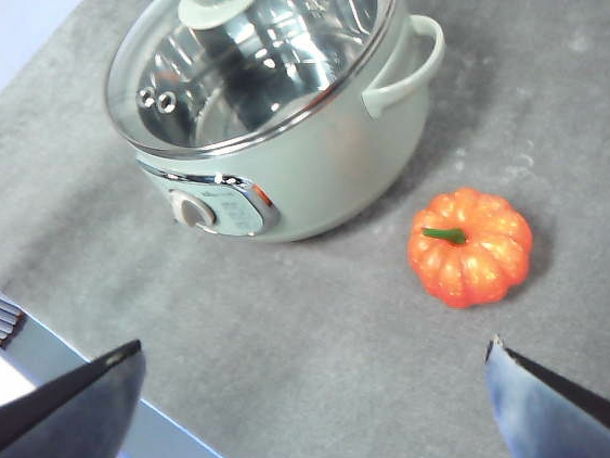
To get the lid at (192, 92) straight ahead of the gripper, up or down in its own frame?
Go up.
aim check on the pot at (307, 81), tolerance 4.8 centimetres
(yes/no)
no
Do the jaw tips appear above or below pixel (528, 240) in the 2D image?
The jaw tips appear below pixel (528, 240) in the 2D image.
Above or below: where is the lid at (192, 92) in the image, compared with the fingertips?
In the image, the lid at (192, 92) is above the fingertips.
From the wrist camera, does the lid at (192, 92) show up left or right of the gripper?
From what I can see, left.
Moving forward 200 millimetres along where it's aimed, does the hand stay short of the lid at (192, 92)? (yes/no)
yes
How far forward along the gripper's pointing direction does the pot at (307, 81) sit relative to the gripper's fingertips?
Around 394 millimetres to go.
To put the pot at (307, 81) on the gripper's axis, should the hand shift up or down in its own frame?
It's up.
